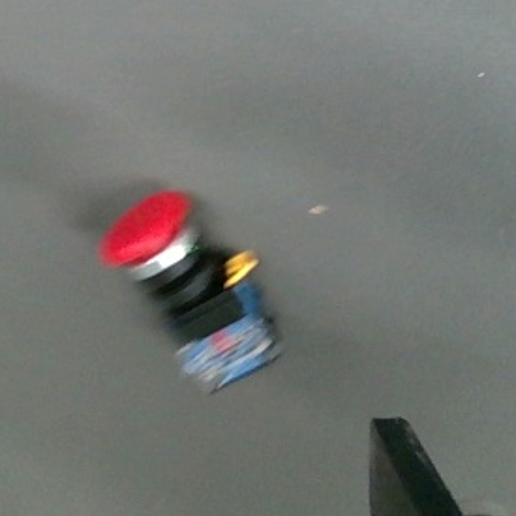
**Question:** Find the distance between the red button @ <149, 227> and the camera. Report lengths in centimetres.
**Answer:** Close to 28.0cm.

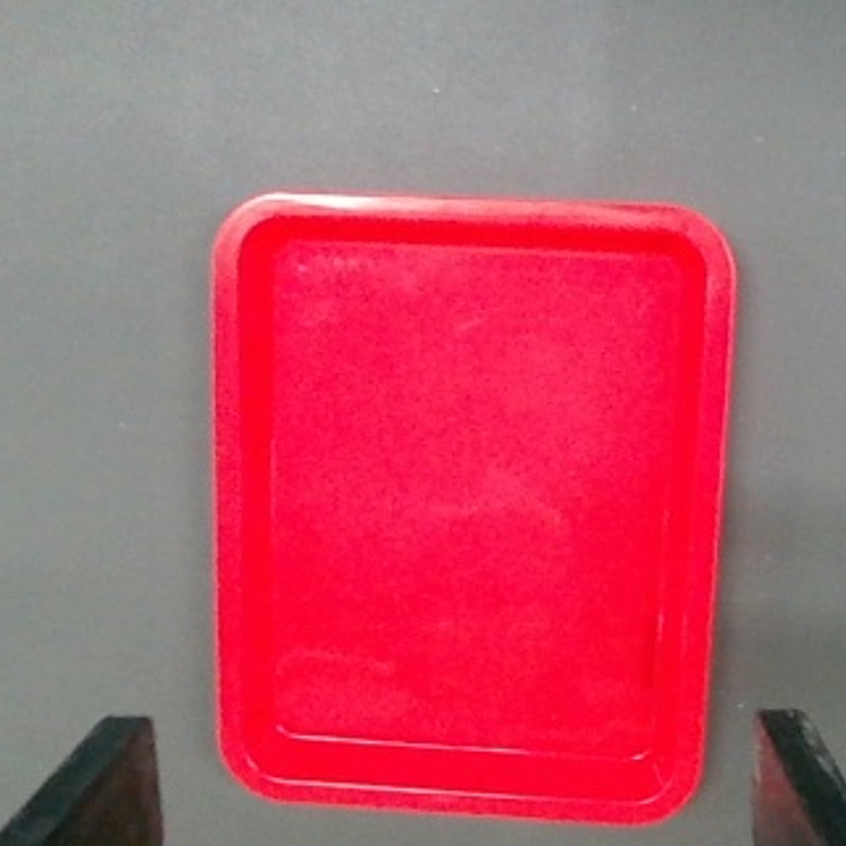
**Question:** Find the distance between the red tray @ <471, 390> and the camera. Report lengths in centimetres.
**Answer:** Close to 55.1cm.

